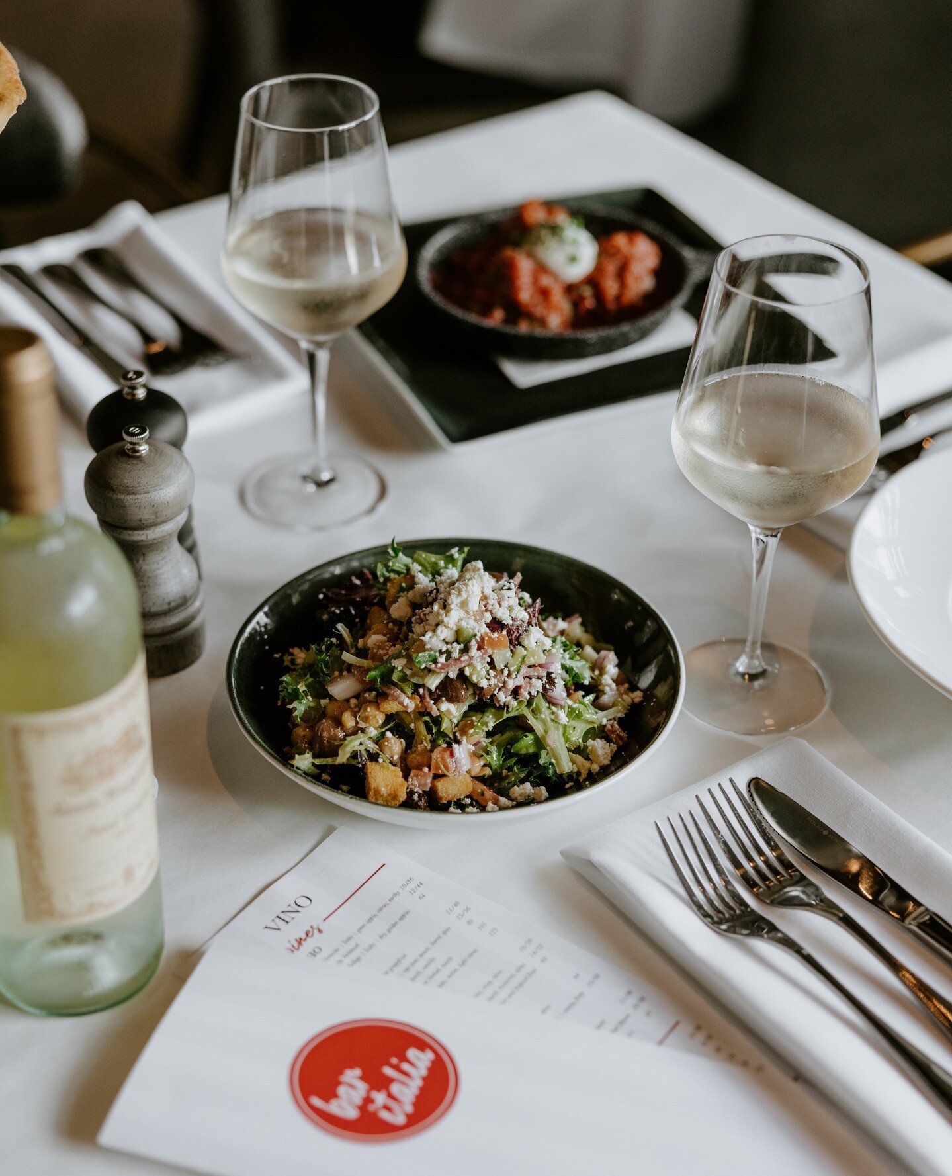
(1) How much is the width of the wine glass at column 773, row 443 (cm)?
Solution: 8.6
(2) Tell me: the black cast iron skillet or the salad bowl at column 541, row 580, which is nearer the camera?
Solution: salad bowl
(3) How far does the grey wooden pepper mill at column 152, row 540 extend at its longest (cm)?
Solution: 10.6
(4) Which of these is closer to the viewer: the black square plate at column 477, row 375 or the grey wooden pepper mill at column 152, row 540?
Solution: grey wooden pepper mill
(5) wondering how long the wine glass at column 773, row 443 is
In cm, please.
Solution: 20.7
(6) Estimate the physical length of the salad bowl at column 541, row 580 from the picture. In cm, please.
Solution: 20.1
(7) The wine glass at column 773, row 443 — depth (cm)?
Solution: 76.1
